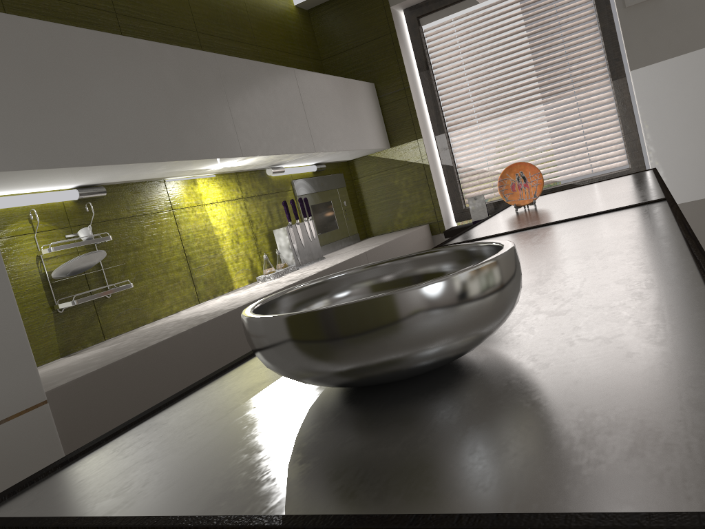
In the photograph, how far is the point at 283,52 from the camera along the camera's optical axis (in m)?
3.70

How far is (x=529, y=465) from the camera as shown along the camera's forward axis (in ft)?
1.27

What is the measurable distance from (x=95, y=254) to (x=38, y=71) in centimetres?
57

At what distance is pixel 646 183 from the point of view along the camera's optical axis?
220cm

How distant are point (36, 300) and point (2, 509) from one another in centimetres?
154

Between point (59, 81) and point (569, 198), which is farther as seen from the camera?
point (569, 198)

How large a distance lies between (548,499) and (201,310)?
82.6 inches

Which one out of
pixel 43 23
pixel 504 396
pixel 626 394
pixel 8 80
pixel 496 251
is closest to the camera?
pixel 626 394

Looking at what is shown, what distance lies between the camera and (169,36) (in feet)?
9.08

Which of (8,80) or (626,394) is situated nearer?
(626,394)

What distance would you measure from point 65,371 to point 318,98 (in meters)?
2.05

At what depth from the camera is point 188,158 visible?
7.26ft

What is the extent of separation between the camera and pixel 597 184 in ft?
9.21

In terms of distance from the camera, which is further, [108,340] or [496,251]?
[108,340]

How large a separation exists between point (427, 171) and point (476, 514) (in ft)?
12.3

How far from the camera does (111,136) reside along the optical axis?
191 cm

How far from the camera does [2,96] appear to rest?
1.60 meters

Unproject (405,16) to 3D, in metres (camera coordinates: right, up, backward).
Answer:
(0.35, 1.62, -4.00)

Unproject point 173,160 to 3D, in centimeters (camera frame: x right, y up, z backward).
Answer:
(-63, 37, -214)

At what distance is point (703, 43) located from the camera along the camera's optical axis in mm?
3129

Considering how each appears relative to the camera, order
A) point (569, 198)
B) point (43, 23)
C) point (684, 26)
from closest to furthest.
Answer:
point (43, 23) < point (569, 198) < point (684, 26)

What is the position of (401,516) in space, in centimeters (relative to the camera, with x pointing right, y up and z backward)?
(3, -15, -36)

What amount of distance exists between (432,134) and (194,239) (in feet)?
6.81
